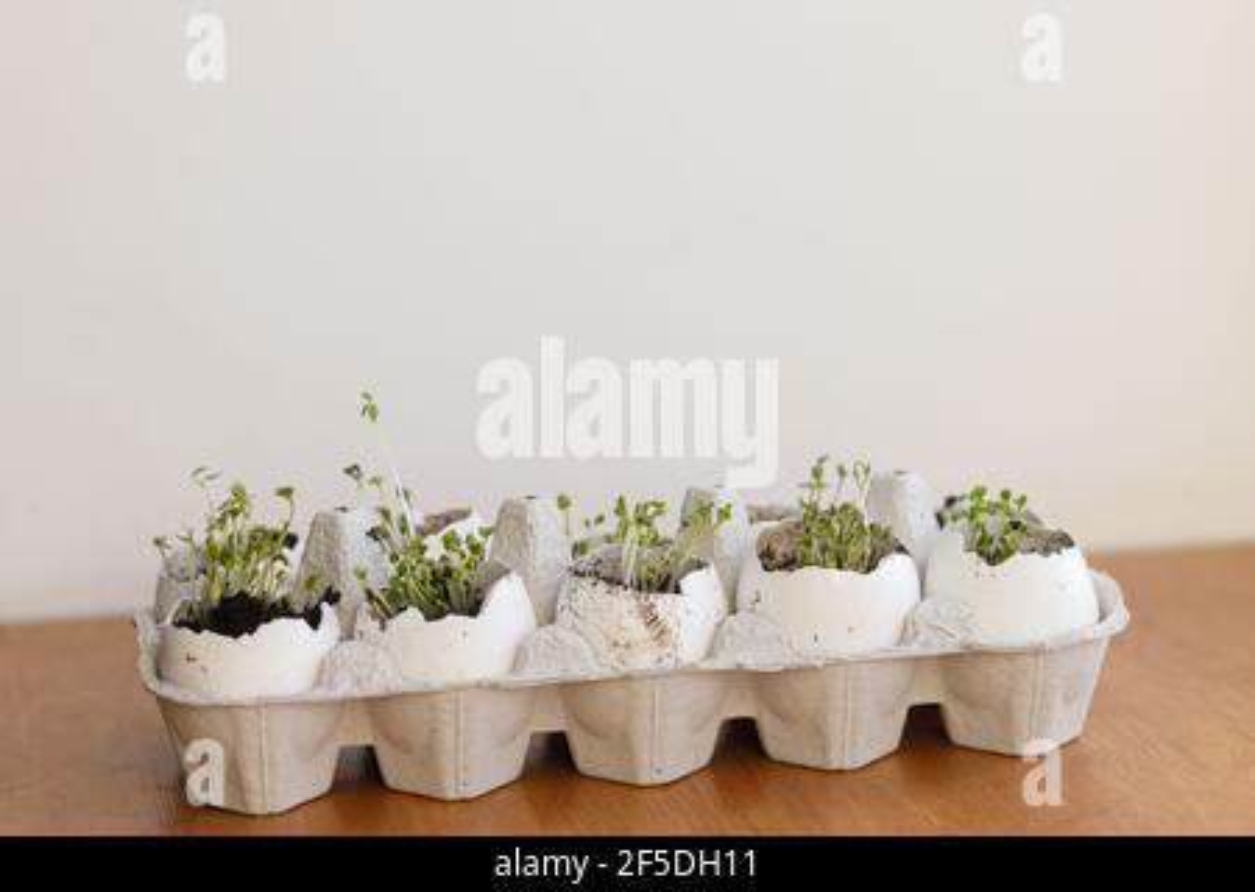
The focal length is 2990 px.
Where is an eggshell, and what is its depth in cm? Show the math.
Pixel: (1013, 592)
Endpoints: (927, 575), (1097, 609)
Span in the image = √((1097 - 927)² + (609 - 575)²) = 173 px
Physical span ≈ 4.4 cm
Distance from the camera = focal length × physical span / span in the image = 2990 × 4.4 / 173 = 76.0 cm
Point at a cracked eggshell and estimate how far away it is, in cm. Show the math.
Pixel: (835, 603)
Endpoints: (737, 600), (913, 606)
Span in the image = √((913 - 737)² + (606 - 600)²) = 176 px
Physical span ≈ 4.4 cm
Distance from the camera = focal length × physical span / span in the image = 2990 × 4.4 / 176 = 74.8 cm
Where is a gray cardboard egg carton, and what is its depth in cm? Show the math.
Pixel: (640, 712)
Endpoints: (171, 737), (1100, 670)
Span in the image = √((1100 - 171)² + (737 - 670)²) = 931 px
Physical span ≈ 23.4 cm
Distance from the camera = focal length × physical span / span in the image = 2990 × 23.4 / 931 = 75.2 cm
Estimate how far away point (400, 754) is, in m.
0.74
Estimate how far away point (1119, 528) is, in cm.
98.6
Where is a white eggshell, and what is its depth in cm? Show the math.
Pixel: (249, 659)
Endpoints: (157, 667), (338, 639)
Span in the image = √((338 - 157)² + (667 - 639)²) = 183 px
Physical span ≈ 4.5 cm
Distance from the camera = focal length × physical span / span in the image = 2990 × 4.5 / 183 = 73.5 cm
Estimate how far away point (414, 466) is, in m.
0.92
